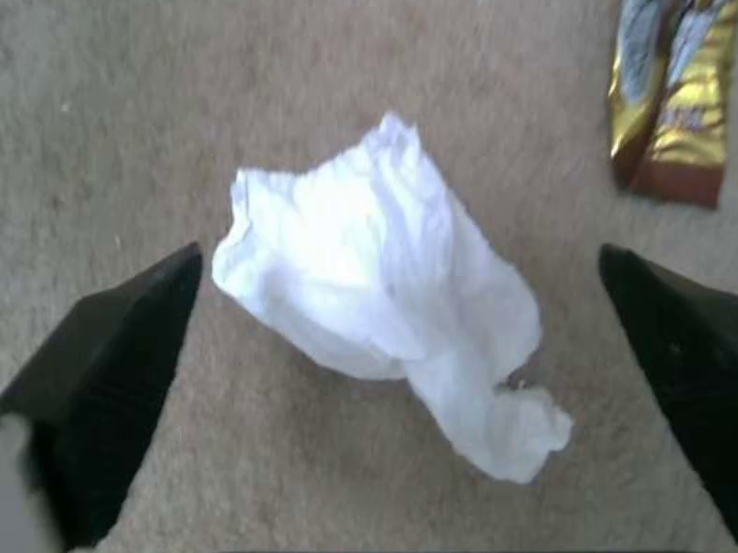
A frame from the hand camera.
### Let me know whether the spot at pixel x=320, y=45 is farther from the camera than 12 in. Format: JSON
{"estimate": false}

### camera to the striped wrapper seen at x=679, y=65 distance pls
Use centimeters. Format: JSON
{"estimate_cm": 14.6}

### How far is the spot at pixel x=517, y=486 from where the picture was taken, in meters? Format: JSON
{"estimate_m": 0.151}

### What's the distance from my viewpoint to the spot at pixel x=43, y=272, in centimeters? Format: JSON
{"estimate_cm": 15.0}

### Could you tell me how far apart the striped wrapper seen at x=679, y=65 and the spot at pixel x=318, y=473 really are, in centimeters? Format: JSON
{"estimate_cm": 15.3}

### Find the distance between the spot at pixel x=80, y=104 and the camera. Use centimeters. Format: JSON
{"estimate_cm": 15.0}

